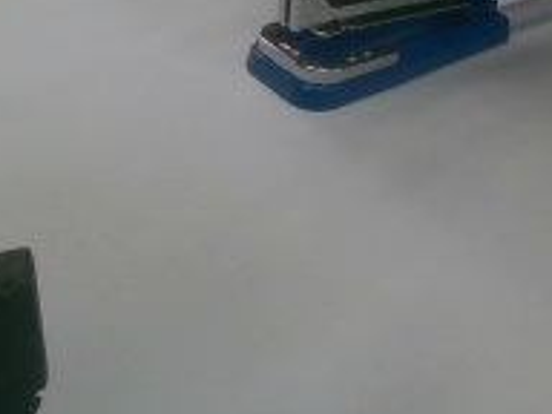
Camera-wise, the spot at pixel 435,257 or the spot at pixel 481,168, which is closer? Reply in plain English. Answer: The spot at pixel 435,257 is nearer.
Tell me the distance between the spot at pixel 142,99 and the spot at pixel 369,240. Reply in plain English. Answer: Roughly 122mm in a straight line.
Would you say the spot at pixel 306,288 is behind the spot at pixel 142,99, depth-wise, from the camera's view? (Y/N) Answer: N
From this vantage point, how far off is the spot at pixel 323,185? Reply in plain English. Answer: Somewhere near 228mm.
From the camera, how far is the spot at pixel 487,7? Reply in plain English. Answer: It's roughly 316mm from the lens.
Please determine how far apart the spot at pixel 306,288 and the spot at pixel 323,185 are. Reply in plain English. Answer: They're about 51mm apart.
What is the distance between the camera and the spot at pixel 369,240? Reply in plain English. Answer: I'd estimate 207mm.
